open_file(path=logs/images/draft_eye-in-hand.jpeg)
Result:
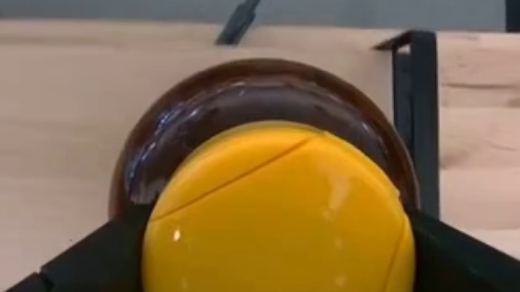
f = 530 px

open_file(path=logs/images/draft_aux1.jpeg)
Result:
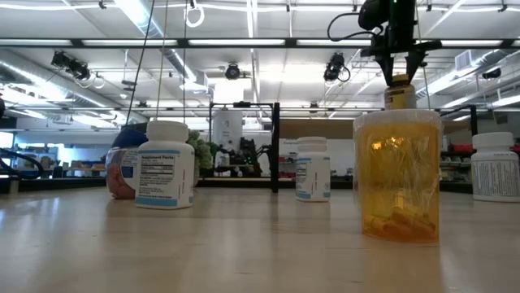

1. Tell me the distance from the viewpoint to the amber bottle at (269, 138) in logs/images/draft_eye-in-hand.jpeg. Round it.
The depth is 3 inches.
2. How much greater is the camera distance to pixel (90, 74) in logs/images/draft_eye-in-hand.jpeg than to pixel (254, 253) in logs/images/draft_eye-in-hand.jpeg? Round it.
Estimated 6 inches.
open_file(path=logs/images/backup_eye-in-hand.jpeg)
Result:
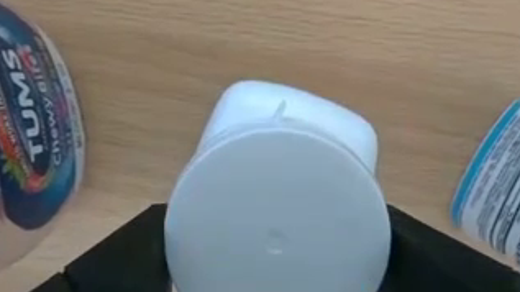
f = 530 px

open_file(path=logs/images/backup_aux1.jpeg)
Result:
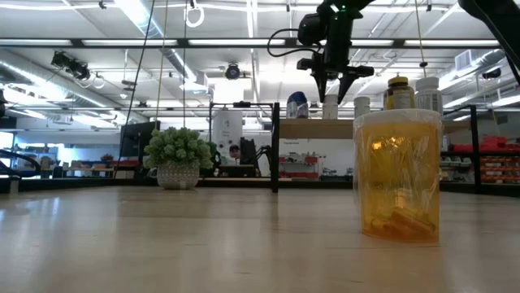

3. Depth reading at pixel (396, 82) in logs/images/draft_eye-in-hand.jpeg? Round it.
Maybe 10 inches.
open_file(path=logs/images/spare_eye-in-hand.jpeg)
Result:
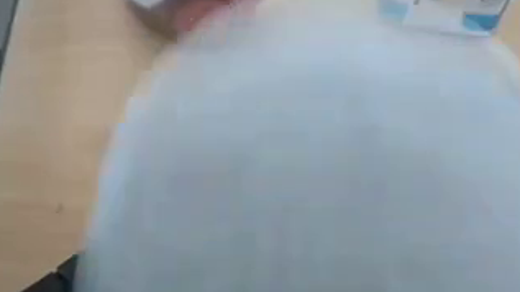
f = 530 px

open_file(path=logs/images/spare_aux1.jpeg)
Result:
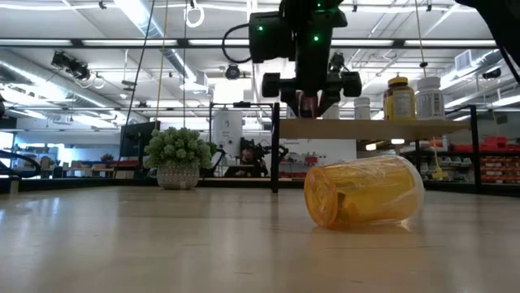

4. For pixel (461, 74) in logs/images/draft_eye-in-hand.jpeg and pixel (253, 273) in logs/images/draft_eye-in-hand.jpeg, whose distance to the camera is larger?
Pixel (461, 74) in logs/images/draft_eye-in-hand.jpeg, it's more distant.
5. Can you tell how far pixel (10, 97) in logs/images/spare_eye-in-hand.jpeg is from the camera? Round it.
The camera is 6 inches from pixel (10, 97) in logs/images/spare_eye-in-hand.jpeg.
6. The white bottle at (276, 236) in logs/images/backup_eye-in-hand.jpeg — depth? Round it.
The depth is 4 inches.
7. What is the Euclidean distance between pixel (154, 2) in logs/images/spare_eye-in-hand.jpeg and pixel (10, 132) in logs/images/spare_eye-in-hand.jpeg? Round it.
Estimated: 2 inches.
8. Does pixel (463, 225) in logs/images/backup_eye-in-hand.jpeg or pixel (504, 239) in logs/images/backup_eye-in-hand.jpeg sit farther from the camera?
Farther: pixel (463, 225) in logs/images/backup_eye-in-hand.jpeg
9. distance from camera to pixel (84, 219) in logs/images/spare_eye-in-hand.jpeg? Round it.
Estimated at 5 inches.
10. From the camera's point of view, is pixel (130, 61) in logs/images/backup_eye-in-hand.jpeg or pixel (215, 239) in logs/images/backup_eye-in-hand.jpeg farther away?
Pixel (130, 61) in logs/images/backup_eye-in-hand.jpeg sits farther back.
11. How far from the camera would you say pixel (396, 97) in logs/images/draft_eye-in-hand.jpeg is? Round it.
10 inches or so.
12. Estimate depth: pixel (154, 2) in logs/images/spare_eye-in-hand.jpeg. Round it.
It's about 6 inches away.
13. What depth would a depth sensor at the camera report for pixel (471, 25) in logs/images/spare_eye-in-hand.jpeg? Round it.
Close to 6 inches.
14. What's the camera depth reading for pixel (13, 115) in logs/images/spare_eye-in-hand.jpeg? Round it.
It's roughly 6 inches from the lens.
